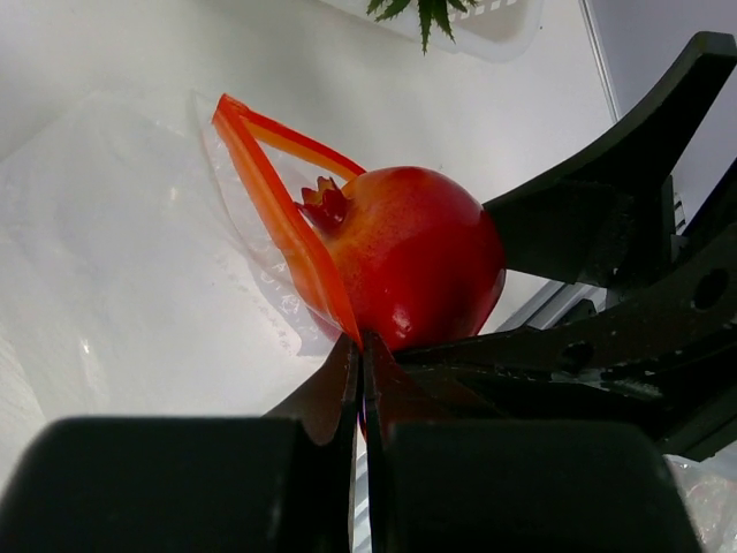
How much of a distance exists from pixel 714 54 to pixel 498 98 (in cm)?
33.3

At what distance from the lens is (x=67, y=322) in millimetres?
300

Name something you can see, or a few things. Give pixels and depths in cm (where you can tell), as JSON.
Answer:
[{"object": "pomegranate", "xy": [420, 254], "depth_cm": 14.1}, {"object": "clear crinkly bag", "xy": [138, 254]}, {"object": "zipper", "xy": [289, 230], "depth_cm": 14.6}]

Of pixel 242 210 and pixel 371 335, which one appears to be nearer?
pixel 371 335

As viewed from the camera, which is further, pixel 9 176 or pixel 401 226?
pixel 9 176

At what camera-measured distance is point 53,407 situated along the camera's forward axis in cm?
30.5

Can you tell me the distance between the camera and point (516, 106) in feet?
1.47

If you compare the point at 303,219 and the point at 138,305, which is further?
the point at 138,305

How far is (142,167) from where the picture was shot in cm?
30.5

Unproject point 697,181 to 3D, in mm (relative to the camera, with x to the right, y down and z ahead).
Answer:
(420, -127, 570)

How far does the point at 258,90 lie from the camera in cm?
33.1

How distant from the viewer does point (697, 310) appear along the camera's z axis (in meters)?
0.08

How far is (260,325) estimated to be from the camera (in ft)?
1.20

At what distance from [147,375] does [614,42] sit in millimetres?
574

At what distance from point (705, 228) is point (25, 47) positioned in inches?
13.90

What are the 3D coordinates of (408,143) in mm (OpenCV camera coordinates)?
(34, -122, 399)

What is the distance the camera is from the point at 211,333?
34.7 cm

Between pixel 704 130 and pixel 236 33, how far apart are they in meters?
0.53
